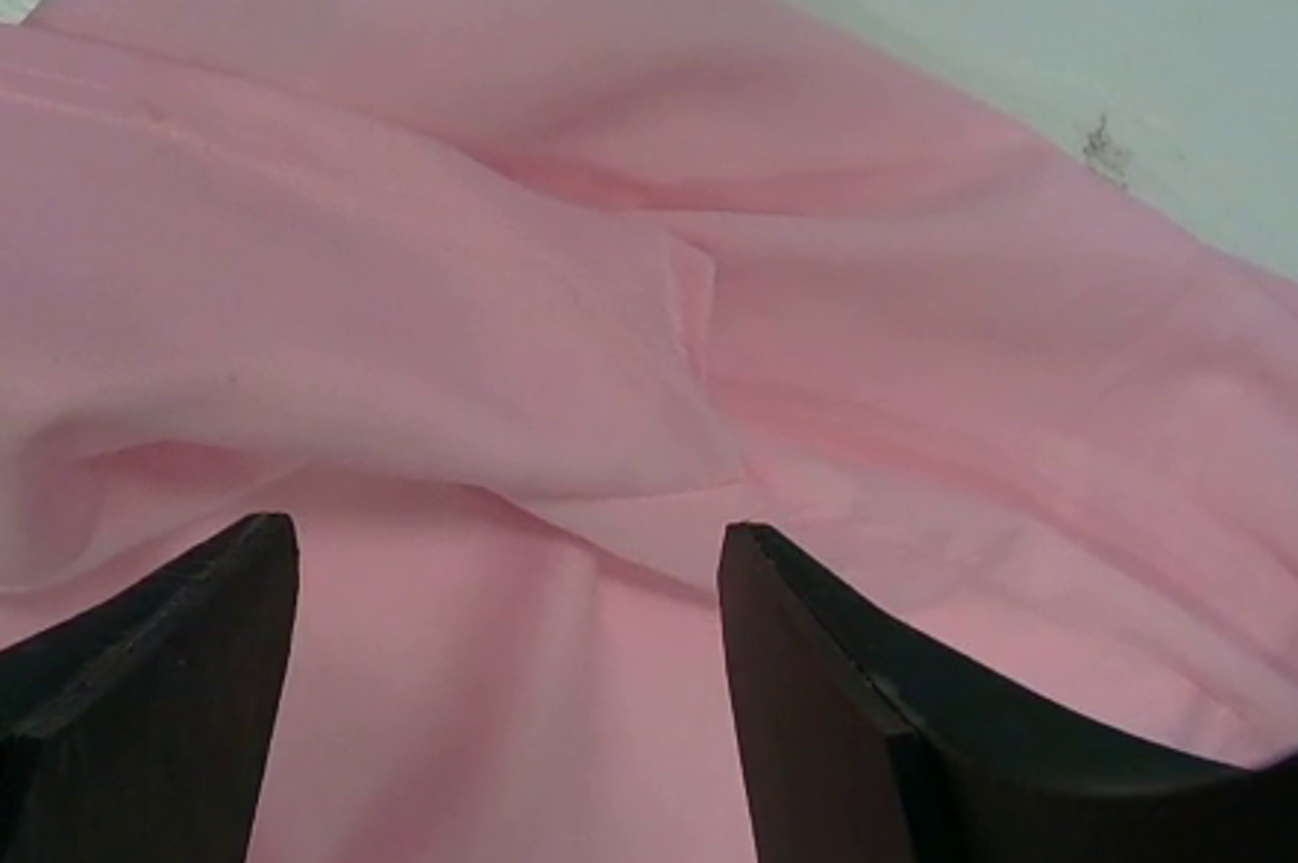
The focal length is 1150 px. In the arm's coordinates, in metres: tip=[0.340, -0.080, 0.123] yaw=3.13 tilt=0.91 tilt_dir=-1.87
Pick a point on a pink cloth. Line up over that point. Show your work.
Pink cloth: pixel (400, 206)
Where the gripper would land: (359, 482)
Offset right in the picture ≈ 0.005 m
Offset up in the picture ≈ 0.057 m
Picture right, in the arm's axes = (cos(yaw), sin(yaw)) = (cos(3.13), sin(3.13)) = (-1.000, 0.012)
Picture up, in the arm's axes = (-sin(yaw), cos(yaw)) = (-0.012, -1.000)
Move = offset right × picture right + offset up × picture up = 0.005 × (-1.000, 0.012) + 0.057 × (-0.012, -1.000) = (-0.006, -0.057) m
New position = tip + move = (0.340, -0.080) + (-0.006, -0.057) = (0.334, -0.137) m
Distance to move = √((-0.006)² + (-0.057)²) = 0.057 m
Lined up to begin with (within 0.02 m)? 0.057 ≥ 0.02, so no
